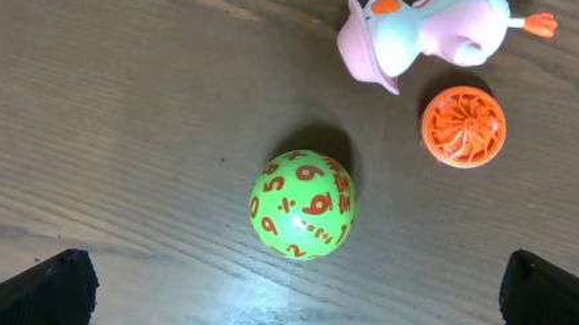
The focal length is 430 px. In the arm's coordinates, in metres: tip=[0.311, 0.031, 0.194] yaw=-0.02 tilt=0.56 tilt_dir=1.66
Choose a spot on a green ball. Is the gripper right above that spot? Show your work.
Green ball: pixel (303, 200)
Spot straight below the gripper: (304, 209)
Gap right in the picture ≈ -0.001 m
Gap up in the picture ≈ 0.004 m
Picture right, in the arm's axes = (cos(yaw), sin(yaw)) = (cos(-0.02), sin(-0.02)) = (1.000, -0.020)
Picture up, in the arm's axes = (-sin(yaw), cos(yaw)) = (0.020, 1.000)
Move = gap right * picture right + gap up * picture up = -0.001 * (1.000, -0.020) + 0.004 * (0.020, 1.000) = (-0.001, 0.004) m
New position = tip + move = (0.311, 0.031) + (-0.001, 0.004) = (0.310, 0.035) m
Distance to move = sqrt((-0.001)^2 + 0.004^2) = 0.004 m
Lined up (within 0.02 m)? 0.004 < 0.02, so yes
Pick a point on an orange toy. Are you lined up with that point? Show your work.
Orange toy: pixel (463, 120)
Spot straight below the gripper: (304, 209)
Gap right in the picture ≈ 0.099 m
Gap up in the picture ≈ 0.053 m
Picture right, in the arm's axes = (cos(yaw), sin(yaw)) = (cos(-0.02), sin(-0.02)) = (1.000, -0.020)
Picture up, in the arm's axes = (-sin(yaw), cos(yaw)) = (0.020, 1.000)
Move = gap right * picture right + gap up * picture up = 0.099 * (1.000, -0.020) + 0.053 * (0.020, 1.000) = (0.100, 0.051) m
New position = tip + move = (0.311, 0.031) + (0.100, 0.051) = (0.411, 0.082) m
Distance to move = sqrt(0.100^2 + 0.051^2) = 0.112 m
Lined up (within 0.02 m)? 0.112 >= 0.02, so no
